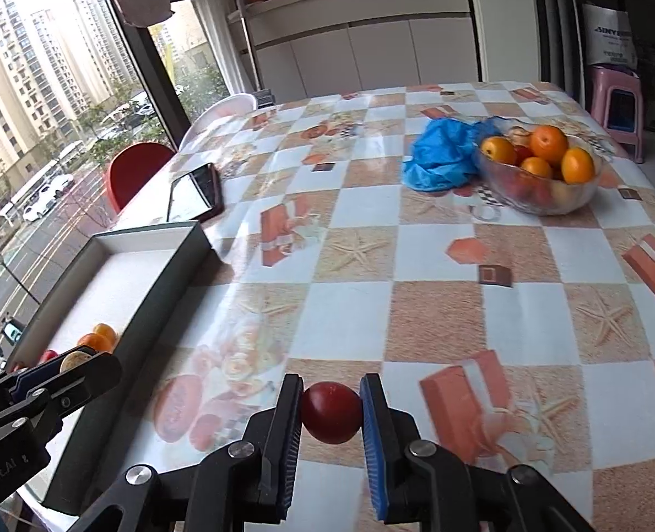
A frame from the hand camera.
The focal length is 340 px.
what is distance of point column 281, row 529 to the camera Estimated at 135 mm.
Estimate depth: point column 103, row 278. Somewhere near 353 mm.
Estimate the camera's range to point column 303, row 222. Looks like 320 mm.
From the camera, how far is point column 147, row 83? Its depth is about 1145 mm.
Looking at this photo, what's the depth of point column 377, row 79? It's roughly 1456 mm from the lens.
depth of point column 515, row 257 Around 229 mm.
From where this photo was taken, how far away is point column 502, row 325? 192 mm, roughly.
